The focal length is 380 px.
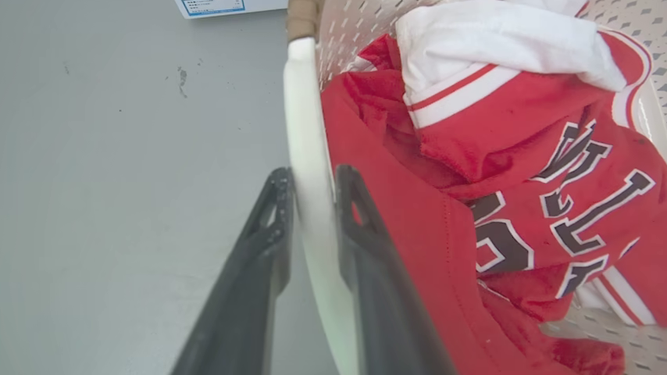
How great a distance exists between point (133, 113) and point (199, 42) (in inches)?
4.95

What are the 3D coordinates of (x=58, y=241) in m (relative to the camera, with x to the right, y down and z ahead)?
(-0.329, 0.065, 0.451)

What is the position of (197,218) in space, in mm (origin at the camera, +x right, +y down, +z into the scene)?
(-164, 37, 463)

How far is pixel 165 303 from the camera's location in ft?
1.473

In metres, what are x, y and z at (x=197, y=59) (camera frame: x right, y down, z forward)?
(-0.180, -0.168, 0.488)

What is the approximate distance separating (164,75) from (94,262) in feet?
0.802

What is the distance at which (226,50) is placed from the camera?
1.614ft

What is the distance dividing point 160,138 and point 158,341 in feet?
0.780

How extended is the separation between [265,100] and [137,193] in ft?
0.641

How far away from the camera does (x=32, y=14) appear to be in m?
0.480

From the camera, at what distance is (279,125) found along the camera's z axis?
1.590 ft

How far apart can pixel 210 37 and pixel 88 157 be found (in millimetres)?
217

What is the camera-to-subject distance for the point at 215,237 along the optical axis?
461 mm

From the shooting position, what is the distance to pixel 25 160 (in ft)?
1.506

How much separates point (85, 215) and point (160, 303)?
0.464 feet

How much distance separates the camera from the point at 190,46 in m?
0.489

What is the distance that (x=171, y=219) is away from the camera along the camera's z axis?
18.15 inches

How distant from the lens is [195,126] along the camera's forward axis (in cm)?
47.7
